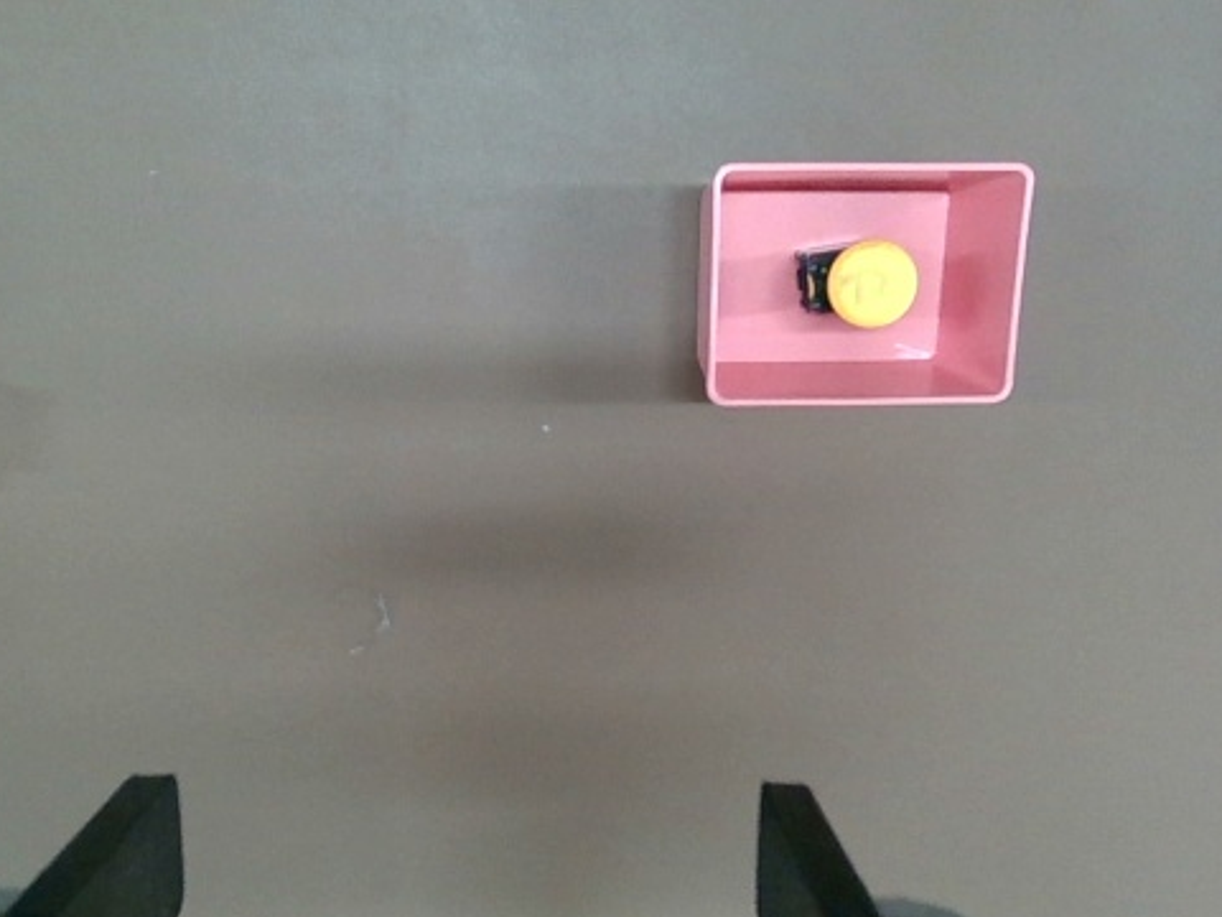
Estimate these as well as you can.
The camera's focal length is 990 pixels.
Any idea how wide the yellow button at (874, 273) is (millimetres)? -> 39
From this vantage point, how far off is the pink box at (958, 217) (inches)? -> 19.6
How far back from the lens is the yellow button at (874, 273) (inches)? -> 17.0
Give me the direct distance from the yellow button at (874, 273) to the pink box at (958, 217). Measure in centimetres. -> 10.0
